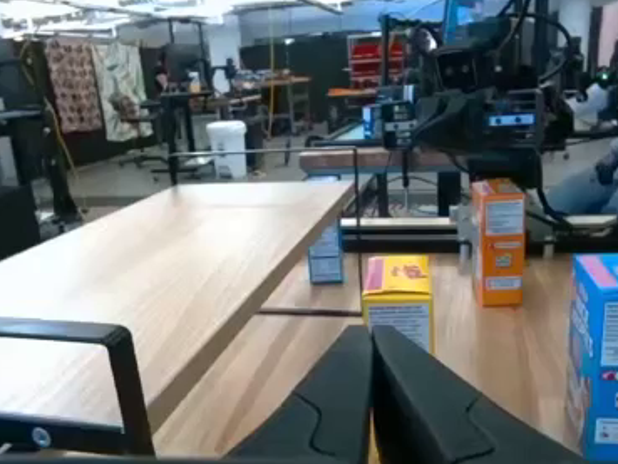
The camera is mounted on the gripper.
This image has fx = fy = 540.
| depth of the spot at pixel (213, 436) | 400 mm. |
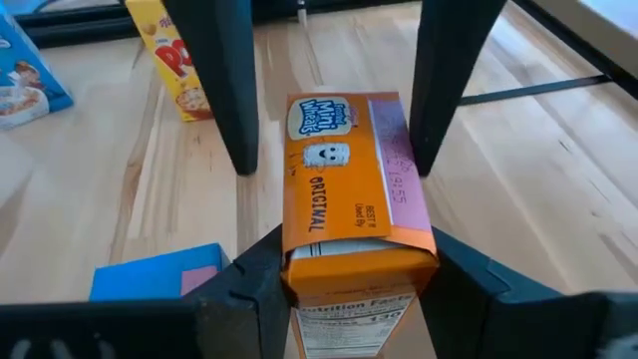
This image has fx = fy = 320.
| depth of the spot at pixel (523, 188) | 268 mm. |
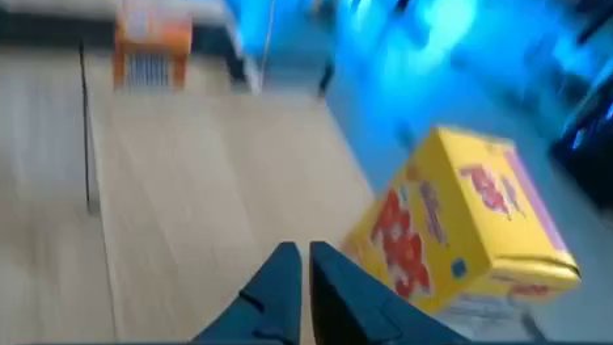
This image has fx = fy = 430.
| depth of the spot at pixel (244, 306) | 68 mm. |
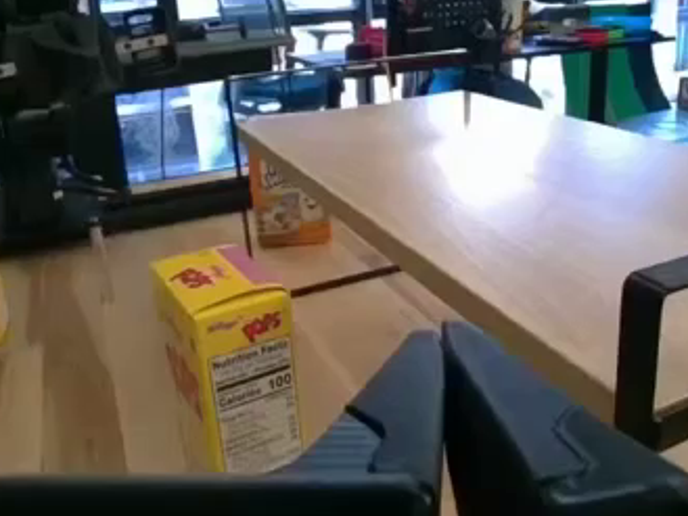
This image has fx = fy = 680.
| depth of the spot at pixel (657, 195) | 287 mm. |
